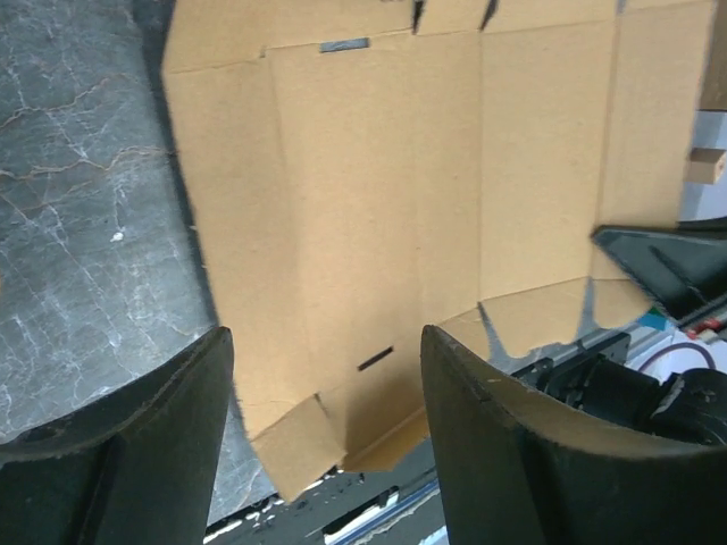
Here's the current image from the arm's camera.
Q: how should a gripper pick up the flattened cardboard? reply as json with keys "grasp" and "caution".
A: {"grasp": "pinch a free edge or flap between the fingers", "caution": "lift slowly so it doesn't bend or tear at the creases"}
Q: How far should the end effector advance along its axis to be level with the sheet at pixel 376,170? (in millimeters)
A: In the gripper's forward direction, the gap from the tips to the sheet at pixel 376,170 measures 128 mm.
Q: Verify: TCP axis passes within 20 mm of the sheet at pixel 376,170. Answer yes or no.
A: no
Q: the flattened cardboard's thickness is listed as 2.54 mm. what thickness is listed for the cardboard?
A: the cardboard's listed thickness is 2.54 mm.
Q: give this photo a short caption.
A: flattened cardboard box over a cracked grey floor
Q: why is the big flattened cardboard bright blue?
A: it's plain brown, not blue
